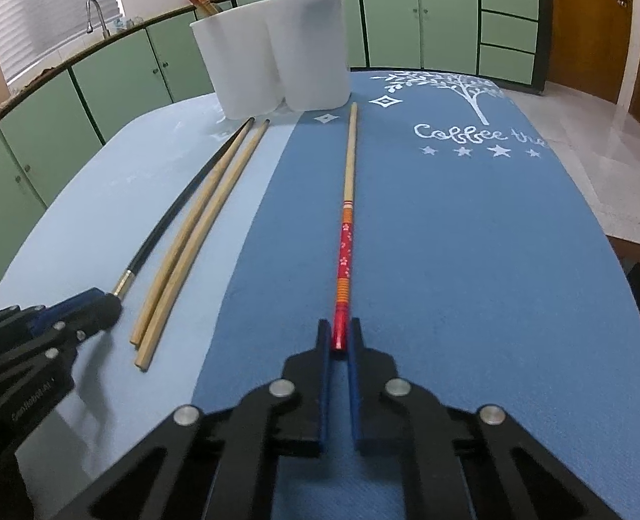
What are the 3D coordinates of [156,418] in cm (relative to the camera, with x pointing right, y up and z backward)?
(-7.7, -7.4, -11.4)

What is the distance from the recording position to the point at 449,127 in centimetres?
22.5

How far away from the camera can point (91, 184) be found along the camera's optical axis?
298 millimetres

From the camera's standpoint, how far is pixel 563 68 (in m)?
1.472

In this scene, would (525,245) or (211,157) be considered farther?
(211,157)

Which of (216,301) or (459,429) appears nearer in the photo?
(459,429)

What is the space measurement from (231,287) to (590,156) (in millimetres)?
1633

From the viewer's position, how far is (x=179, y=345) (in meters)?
0.138

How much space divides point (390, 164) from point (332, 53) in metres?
0.135

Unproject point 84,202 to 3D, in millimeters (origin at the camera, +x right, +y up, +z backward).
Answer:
(-271, 64, -269)

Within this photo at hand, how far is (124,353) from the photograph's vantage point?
0.139 meters

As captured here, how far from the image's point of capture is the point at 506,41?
4.059 feet

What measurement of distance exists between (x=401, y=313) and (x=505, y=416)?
2.86 inches

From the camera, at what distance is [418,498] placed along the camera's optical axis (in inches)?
1.73

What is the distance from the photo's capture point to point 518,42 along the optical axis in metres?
1.201

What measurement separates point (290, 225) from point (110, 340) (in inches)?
5.19

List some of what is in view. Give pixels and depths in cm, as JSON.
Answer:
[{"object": "pale wooden chopstick", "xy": [347, 228], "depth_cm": 16.2}, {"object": "blue tablecloth", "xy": [462, 278], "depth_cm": 13.5}]

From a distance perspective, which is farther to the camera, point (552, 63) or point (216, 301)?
point (552, 63)
